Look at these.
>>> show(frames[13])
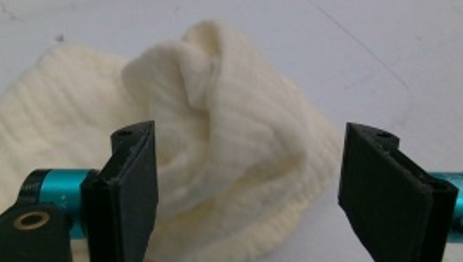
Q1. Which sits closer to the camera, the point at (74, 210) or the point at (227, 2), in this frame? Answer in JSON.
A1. {"value": "point at (74, 210)"}

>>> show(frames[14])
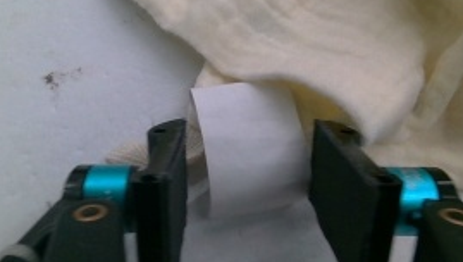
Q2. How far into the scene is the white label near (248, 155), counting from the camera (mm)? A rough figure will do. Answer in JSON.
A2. {"value_mm": 92}

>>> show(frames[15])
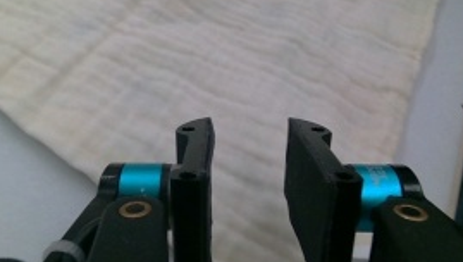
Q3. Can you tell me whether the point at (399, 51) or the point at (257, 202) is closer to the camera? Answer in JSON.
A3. {"value": "point at (257, 202)"}

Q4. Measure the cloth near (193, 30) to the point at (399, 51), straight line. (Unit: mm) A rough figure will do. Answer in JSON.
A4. {"value_mm": 108}

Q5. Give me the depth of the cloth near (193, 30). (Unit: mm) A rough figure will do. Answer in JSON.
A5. {"value_mm": 185}

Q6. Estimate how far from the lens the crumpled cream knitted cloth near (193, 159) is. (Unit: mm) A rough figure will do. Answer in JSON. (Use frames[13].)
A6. {"value_mm": 111}

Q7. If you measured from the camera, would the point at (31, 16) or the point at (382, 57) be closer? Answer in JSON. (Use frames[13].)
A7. {"value": "point at (31, 16)"}

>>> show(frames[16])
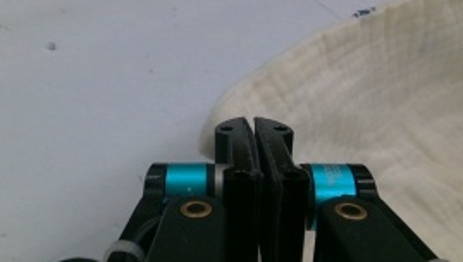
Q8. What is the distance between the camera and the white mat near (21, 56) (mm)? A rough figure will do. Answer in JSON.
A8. {"value_mm": 201}

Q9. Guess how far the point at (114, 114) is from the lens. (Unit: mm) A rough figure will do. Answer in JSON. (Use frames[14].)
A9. {"value_mm": 123}

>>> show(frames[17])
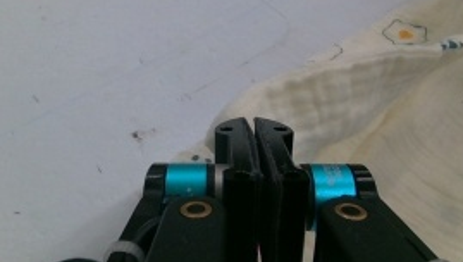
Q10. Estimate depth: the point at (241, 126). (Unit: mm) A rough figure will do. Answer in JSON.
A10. {"value_mm": 115}

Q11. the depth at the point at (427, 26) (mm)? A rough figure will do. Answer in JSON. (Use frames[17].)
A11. {"value_mm": 219}

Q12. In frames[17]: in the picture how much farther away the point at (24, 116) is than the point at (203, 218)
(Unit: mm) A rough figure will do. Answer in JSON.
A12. {"value_mm": 114}

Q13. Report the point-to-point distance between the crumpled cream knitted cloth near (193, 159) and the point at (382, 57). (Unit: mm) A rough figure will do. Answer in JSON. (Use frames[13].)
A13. {"value_mm": 219}

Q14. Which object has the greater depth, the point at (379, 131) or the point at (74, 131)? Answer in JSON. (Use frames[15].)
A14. {"value": "point at (379, 131)"}

